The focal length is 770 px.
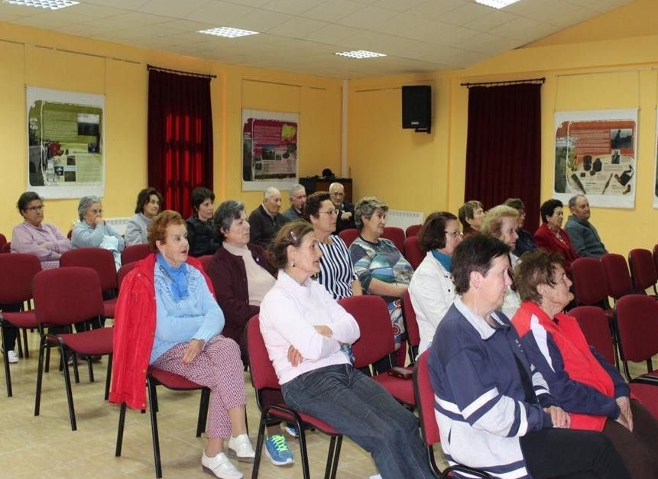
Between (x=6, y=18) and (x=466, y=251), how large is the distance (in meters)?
6.98

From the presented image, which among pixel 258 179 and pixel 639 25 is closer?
pixel 639 25

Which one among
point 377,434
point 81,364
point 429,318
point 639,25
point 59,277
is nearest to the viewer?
point 377,434

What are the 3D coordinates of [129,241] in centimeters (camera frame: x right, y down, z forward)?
(-171, 2, 661)

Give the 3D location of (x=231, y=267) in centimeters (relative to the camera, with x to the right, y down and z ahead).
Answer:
(-53, 15, 421)

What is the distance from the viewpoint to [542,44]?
10.4m

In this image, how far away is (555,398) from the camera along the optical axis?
110 inches

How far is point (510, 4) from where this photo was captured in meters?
8.59

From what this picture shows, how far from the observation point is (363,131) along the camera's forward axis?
12.7 meters

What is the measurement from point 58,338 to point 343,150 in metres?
9.20

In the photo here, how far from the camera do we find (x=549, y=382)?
281 cm

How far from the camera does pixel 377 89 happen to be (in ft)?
40.8

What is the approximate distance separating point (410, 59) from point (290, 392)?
26.9 feet

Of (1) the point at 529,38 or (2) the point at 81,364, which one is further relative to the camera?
(1) the point at 529,38

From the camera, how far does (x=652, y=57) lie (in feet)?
30.6

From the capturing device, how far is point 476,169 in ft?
36.9

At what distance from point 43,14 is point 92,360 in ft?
13.4

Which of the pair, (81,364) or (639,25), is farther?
(639,25)

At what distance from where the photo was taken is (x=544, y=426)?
2.52 m

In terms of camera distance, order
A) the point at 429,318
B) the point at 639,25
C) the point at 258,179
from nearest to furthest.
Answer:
the point at 429,318
the point at 639,25
the point at 258,179

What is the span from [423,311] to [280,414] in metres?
1.02

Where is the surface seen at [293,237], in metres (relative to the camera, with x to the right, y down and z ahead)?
(-0.15, -0.01, 3.36)

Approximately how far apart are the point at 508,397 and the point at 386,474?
604 mm
